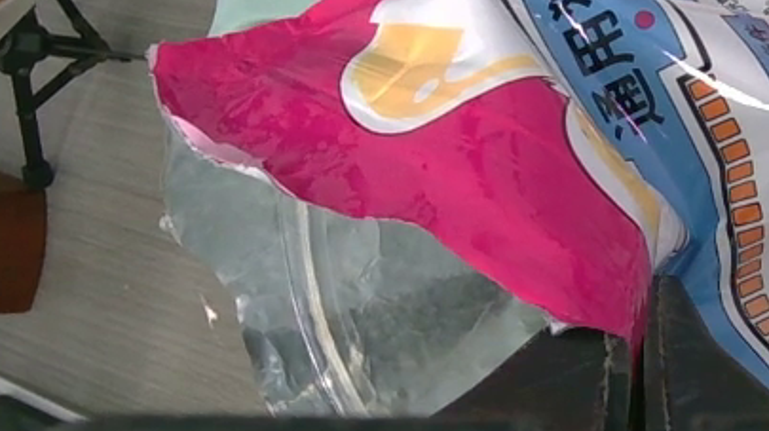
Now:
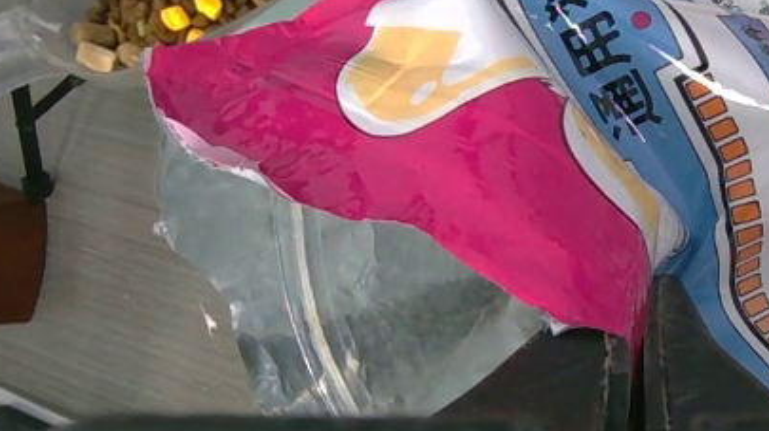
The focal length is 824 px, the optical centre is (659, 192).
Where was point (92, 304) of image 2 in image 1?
[91, 294]
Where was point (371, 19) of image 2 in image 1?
[375, 17]
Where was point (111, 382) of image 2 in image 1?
[110, 373]
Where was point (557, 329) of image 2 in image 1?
on the gripper
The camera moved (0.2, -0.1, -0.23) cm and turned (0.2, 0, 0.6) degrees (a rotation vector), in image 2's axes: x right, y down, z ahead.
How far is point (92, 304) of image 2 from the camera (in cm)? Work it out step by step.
Match in image 1: (91, 294)
Lens distortion: too large to triangulate
Depth by eye ≈ 56.5 cm
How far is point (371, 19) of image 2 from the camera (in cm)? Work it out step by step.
Match in image 1: (375, 17)
Lens distortion: small
With the camera's turn undone = (375, 17) rotated by (-0.2, 0, -0.6) degrees = (373, 23)
Shift in y = 23 - 19 = 4 px, too small to triangulate
Depth by eye ≈ 14.5 cm
